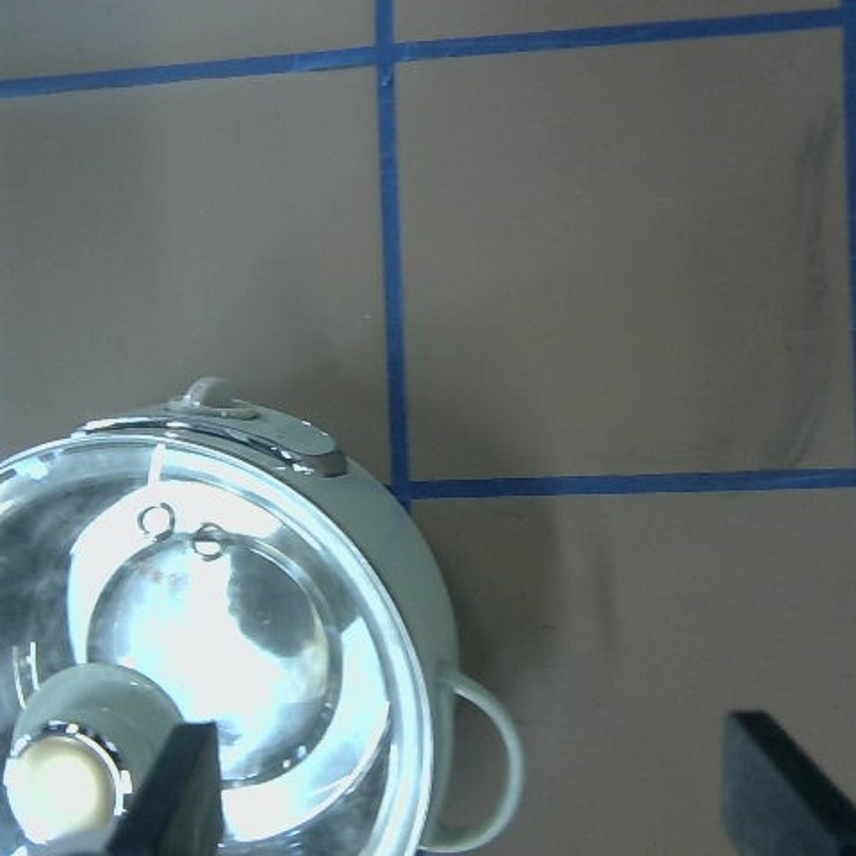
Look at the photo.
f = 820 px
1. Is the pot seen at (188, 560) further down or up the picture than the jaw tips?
up
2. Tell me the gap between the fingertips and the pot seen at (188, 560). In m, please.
~0.29 m
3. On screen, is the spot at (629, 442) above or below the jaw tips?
above
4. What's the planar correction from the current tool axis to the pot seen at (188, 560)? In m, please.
0.12 m left, then 0.03 m down
